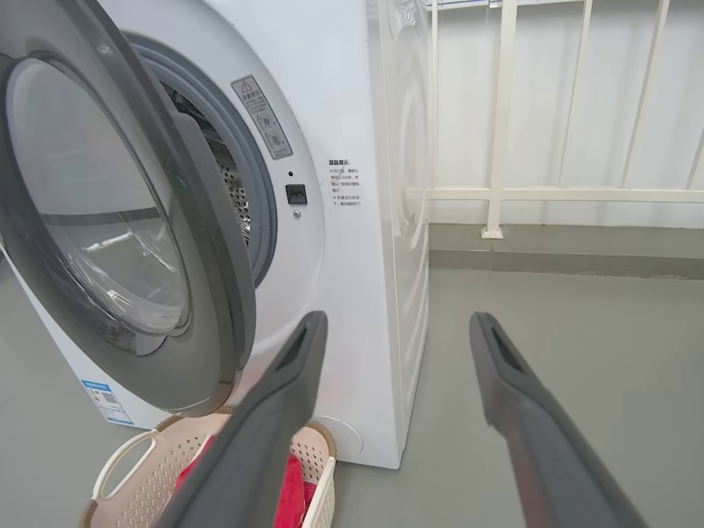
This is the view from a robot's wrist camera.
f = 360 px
front-most of the white railing located at x=577, y=194, the machine located at x=358, y=293: The machine
the surface at x=606, y=52 depth estimate: 105cm
the surface at x=419, y=417 or the surface at x=214, y=386 in front: The surface at x=214, y=386
the surface at x=608, y=22 z distance from camera: 102cm
distance from camera to the surface at x=248, y=274: 31cm
less depth (the surface at x=637, y=455 vs the surface at x=603, y=36): The surface at x=637, y=455
Euclidean distance the machine located at x=358, y=293 to the white railing located at x=577, y=194: 110cm
